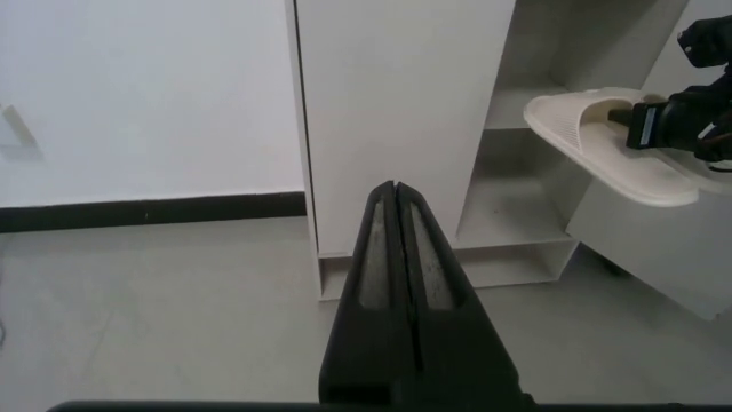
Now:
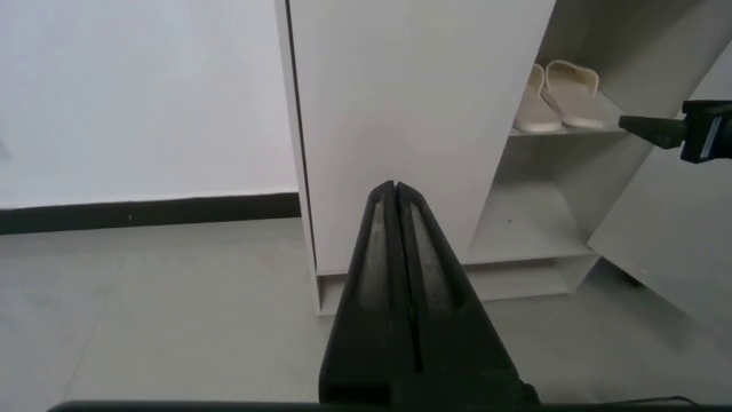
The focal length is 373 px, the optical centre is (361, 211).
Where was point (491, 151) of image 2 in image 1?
[470, 139]
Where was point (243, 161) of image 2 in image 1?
[251, 162]
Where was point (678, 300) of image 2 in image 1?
[647, 275]
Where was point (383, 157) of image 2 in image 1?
[377, 144]
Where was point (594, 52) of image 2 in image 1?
[563, 59]
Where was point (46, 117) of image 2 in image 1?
[78, 122]
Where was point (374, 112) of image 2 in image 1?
[368, 104]
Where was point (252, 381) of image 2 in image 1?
[260, 359]
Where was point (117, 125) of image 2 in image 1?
[140, 128]
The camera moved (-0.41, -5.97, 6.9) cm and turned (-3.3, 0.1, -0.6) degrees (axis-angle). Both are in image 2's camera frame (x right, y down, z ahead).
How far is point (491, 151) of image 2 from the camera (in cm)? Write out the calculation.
Match in image 1: (470, 139)
Lens distortion: small
With the camera's turn undone = (470, 139) rotated by (3.3, -0.1, 0.6) degrees = (472, 118)
Disparity in y = 118 - 151 = -33 px
Pixels from centre = 118 - 211 = -93 px
Depth = (focal length * move down - pixels from centre * move ahead) / disparity = (373 * (-5.97) - (-93) * 6.9) / (-33) = (-2226.81 - (-641.7)) / (-33) = -1585.11 / (-33) = 48.0 cm
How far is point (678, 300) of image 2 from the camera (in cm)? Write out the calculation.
Match in image 1: (647, 275)
Lens distortion: too large to triangulate
Estimated depth ≈ 57.8 cm
